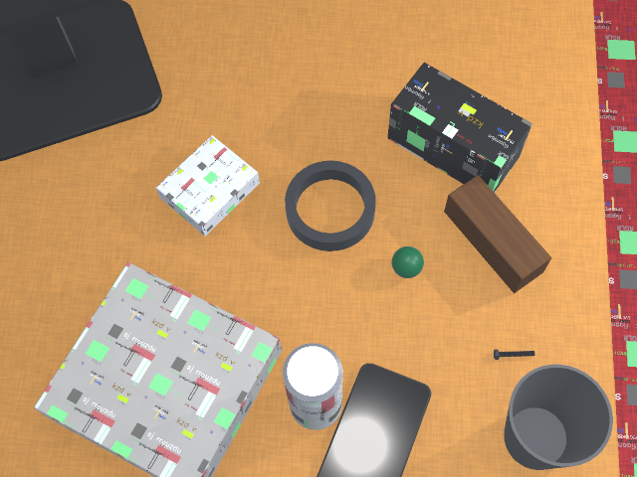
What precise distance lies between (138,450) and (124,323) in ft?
0.421

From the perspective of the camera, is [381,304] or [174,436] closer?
[174,436]

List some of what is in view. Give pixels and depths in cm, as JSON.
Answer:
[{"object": "box", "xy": [160, 377], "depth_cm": 88.4}]

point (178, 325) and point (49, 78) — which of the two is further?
point (49, 78)

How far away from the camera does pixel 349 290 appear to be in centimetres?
96.5

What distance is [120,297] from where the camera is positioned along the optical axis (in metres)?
0.917

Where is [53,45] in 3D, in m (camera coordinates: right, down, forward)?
(-0.301, -0.220, 1.027)

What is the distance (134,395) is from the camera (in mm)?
877

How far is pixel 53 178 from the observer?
3.361ft

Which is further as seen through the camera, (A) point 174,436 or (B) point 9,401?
(B) point 9,401

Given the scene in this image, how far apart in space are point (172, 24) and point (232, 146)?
18.8 cm

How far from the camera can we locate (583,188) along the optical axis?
3.302ft

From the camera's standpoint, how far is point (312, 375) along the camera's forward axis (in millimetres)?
793

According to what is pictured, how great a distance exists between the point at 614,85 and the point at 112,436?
1.644 metres

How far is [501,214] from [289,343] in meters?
0.259

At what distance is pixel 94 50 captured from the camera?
108.0cm

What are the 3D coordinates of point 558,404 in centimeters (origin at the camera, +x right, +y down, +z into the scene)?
(23.5, 16.3, 88.4)

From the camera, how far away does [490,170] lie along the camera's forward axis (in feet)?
3.116
